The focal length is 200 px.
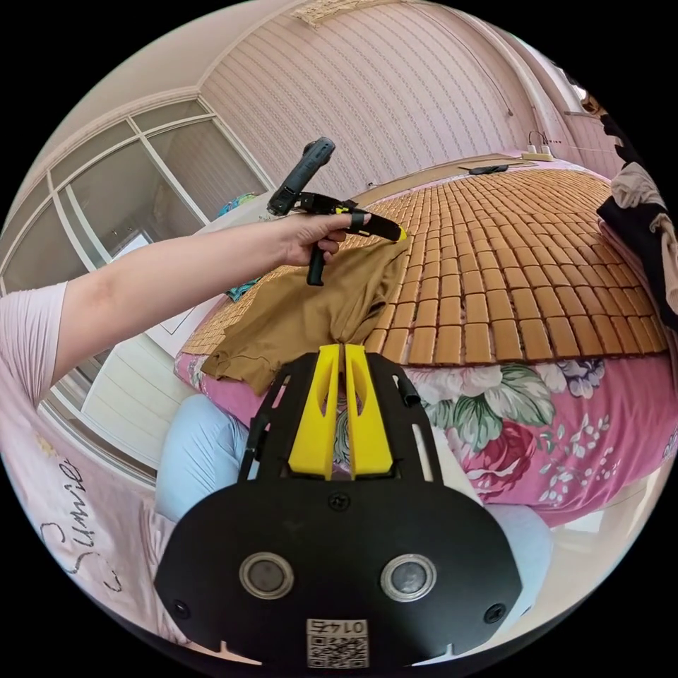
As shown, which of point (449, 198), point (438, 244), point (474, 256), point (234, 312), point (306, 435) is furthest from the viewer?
point (234, 312)

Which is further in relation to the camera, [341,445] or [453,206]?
[453,206]

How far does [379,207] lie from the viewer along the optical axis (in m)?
0.634

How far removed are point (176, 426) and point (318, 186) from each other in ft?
6.848

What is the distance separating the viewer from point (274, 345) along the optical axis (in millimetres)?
272

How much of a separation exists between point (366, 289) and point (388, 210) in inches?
19.43

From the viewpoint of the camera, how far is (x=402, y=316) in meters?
0.187

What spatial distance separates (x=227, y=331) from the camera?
0.449 meters

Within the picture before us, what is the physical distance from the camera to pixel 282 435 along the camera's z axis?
0.214 feet

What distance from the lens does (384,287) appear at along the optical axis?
9.15 inches

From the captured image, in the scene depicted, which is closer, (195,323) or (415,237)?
(415,237)

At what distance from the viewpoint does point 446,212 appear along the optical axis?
318 millimetres

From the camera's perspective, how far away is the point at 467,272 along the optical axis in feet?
0.574

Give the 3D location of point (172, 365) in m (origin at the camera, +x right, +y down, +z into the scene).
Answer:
(-1.130, 0.138, 1.051)

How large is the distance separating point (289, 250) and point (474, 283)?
0.226m

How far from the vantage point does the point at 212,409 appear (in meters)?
0.403

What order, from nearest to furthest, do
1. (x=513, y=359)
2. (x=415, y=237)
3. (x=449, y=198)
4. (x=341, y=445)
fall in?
(x=513, y=359) < (x=341, y=445) < (x=415, y=237) < (x=449, y=198)

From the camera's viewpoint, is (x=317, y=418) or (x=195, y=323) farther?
(x=195, y=323)

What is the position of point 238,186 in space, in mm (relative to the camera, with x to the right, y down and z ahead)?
(-1160, -1796, 1650)

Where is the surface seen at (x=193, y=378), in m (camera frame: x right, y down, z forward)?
(-0.445, 0.100, 0.498)

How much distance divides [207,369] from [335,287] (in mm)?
352

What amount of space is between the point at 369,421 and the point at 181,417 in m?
0.524

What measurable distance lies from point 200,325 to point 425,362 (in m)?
1.312
